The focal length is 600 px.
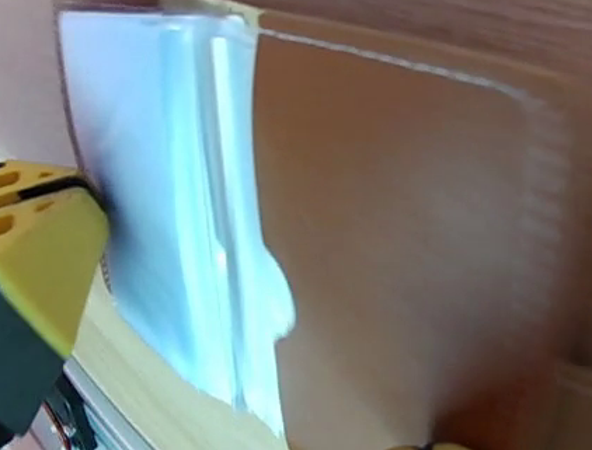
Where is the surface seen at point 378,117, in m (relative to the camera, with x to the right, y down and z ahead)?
(0.012, -0.016, 0.084)

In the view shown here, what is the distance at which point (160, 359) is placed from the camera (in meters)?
0.199

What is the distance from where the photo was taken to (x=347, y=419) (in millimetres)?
117

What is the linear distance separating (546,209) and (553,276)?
0.033 ft

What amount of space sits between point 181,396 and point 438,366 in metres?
0.129

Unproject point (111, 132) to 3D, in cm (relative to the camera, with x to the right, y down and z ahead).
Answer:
(-5.0, -2.3, 15.0)

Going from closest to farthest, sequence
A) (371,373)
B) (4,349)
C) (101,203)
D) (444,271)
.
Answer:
1. (444,271)
2. (371,373)
3. (4,349)
4. (101,203)

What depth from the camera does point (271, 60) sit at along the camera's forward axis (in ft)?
0.319

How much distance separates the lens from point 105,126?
0.152 meters

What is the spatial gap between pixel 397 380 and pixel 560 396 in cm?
2.9

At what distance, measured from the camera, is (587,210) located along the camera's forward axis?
71mm

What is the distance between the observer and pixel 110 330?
0.761 feet

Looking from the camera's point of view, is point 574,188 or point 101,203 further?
point 101,203

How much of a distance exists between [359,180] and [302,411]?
0.062 metres

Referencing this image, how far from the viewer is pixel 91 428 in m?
0.350

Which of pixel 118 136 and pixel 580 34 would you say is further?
pixel 118 136

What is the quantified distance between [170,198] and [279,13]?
2.07 inches

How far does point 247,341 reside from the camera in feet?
0.442

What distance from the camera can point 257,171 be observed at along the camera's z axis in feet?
0.359

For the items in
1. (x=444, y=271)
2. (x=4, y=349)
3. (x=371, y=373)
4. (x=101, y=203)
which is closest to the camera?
(x=444, y=271)

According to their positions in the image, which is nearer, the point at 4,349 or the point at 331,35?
the point at 331,35

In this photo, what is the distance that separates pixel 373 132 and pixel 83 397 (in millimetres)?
310

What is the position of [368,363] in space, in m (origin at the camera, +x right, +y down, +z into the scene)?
(0.012, 0.025, 0.105)
